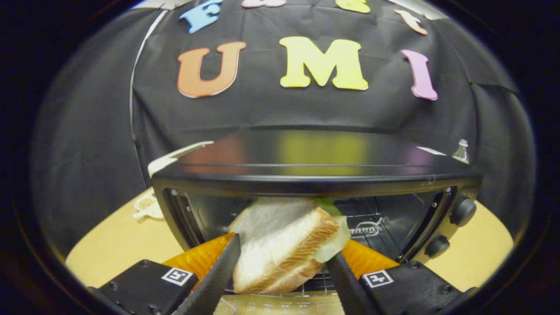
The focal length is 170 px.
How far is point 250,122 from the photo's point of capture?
1.879 ft

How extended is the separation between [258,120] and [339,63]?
39.3 cm

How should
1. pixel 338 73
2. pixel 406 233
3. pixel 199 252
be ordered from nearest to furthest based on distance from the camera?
pixel 199 252 < pixel 406 233 < pixel 338 73

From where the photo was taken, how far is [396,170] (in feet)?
0.340

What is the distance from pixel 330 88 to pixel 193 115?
513mm

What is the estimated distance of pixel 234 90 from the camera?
0.559 metres

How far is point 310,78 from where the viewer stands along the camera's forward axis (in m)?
0.532

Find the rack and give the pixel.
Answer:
[327, 284]

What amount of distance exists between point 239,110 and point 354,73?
0.444 metres

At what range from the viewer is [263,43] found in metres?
0.525

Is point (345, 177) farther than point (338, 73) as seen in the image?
No

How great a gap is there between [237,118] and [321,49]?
443 mm

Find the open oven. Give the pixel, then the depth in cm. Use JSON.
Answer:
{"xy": [312, 180], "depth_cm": 9.9}

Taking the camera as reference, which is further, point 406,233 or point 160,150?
point 160,150

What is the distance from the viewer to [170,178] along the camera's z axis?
110 mm

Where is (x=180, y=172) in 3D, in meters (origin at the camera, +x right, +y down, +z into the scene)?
(-0.075, 0.011, 0.113)

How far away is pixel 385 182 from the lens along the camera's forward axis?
0.093m

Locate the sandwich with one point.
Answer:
[281,243]

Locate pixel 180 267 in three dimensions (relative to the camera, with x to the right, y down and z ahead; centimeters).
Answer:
(-6.5, 7.7, 7.1)

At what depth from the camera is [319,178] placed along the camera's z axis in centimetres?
9.9
